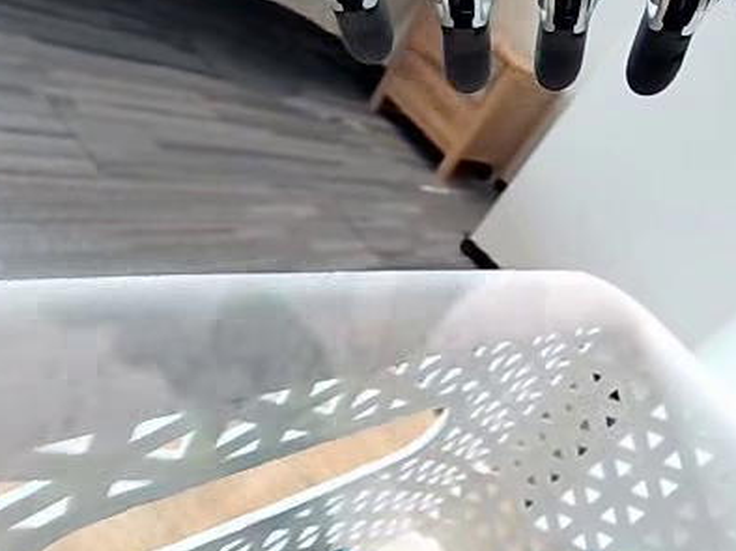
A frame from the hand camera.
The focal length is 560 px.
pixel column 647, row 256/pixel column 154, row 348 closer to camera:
Pixel column 154, row 348.
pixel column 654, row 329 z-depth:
18 centimeters.
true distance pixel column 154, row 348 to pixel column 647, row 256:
134 centimeters.
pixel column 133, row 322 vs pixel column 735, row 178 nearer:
Pixel column 133, row 322.
